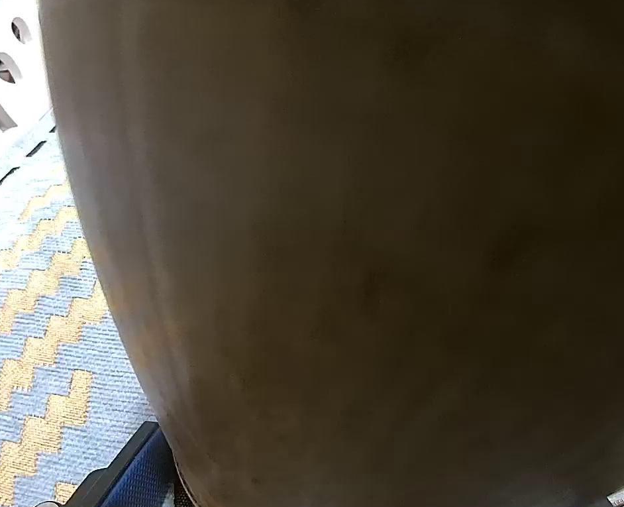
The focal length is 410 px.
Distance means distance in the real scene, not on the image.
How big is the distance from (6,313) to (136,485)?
9.4 cm

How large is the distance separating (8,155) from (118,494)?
0.241 metres

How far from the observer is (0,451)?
0.295ft

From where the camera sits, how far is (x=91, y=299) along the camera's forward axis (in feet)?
0.462

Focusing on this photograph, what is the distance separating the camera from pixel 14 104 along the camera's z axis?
1.049ft

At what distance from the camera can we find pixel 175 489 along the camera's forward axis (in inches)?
3.96

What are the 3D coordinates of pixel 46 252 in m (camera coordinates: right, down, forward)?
(-0.117, -0.005, 0.153)

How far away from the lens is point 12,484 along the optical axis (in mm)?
84

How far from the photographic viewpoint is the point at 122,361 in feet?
0.412

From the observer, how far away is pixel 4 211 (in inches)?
6.60

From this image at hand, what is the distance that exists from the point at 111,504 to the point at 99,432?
0.126 ft

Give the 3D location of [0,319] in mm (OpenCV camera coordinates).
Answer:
(-122, 20, 124)

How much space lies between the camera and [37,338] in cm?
12.4

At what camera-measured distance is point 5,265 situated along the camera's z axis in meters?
0.143

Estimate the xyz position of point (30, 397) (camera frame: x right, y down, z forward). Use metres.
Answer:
(-0.096, 0.044, 0.107)
